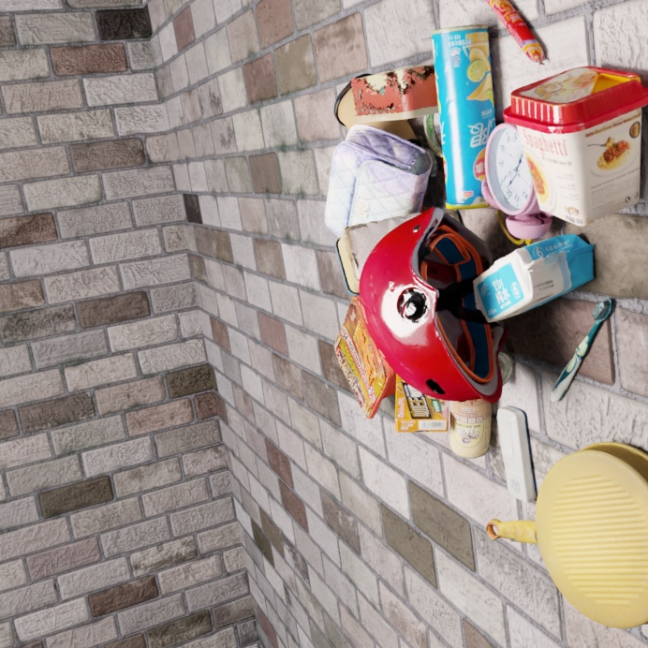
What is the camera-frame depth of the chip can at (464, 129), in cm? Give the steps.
Edge pixels: (457, 26), (474, 208)
Real span across the view ≈ 22.0 cm
Span in pixels = √((474 - 457)² + (208 - 26)²) = 183 px
Focal length ≈ 860 px
Depth = focal length × real span / span in pixels = 860 × 22.0 / 183 = 103.4 cm
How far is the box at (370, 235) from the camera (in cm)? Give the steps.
Edge pixels: (418, 213), (352, 294)
Real span across the view ≈ 14.0 cm
Span in pixels = √((418 - 352)² + (294 - 213)²) = 104 px
Depth = focal length × real span / span in pixels = 860 × 14.0 / 104 = 115.8 cm
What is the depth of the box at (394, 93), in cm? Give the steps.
Edge pixels: (353, 100), (437, 88)
Real span across the view ≈ 11.0 cm
Span in pixels = √((437 - 353)² + (100 - 88)²) = 85 px
Depth = focal length × real span / span in pixels = 860 × 11.0 / 85 = 111.3 cm
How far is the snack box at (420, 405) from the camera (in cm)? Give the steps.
Edge pixels: (394, 412), (449, 412)
Real span across the view ≈ 7.9 cm
Span in pixels = 449 - 394 = 55 px
Depth = focal length × real span / span in pixels = 860 × 7.9 / 55 = 123.5 cm
